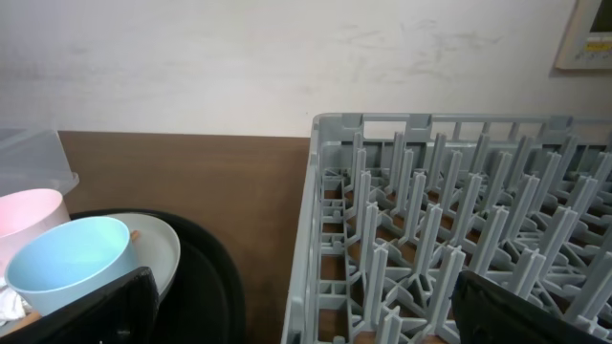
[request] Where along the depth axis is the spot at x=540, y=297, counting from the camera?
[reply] approx. 26.9 centimeters
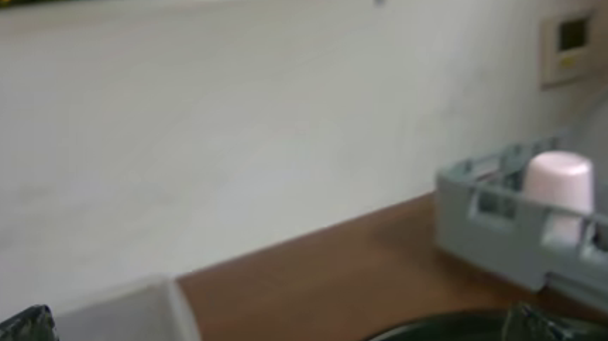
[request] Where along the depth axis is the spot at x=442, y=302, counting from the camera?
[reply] approx. 50.8 centimeters
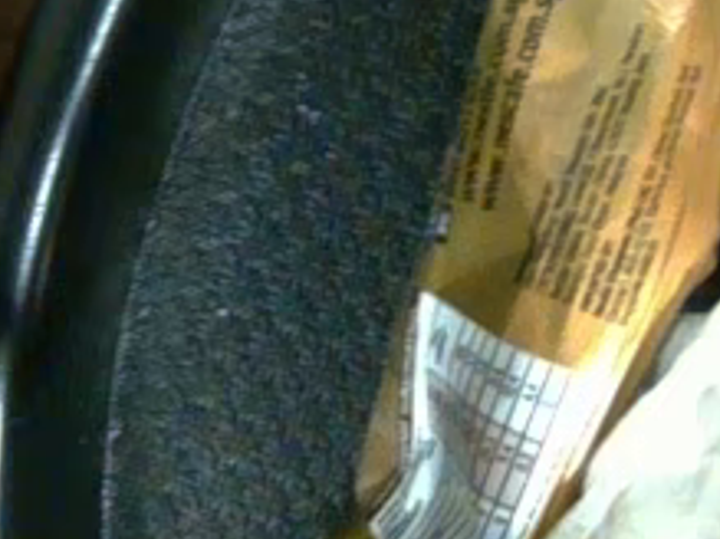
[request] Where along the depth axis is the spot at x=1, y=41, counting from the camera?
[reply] approx. 13.3 centimeters
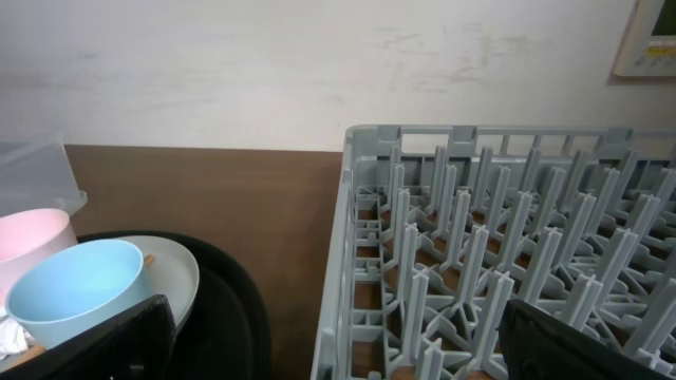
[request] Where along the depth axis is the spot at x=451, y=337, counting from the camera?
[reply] approx. 26.3 centimeters
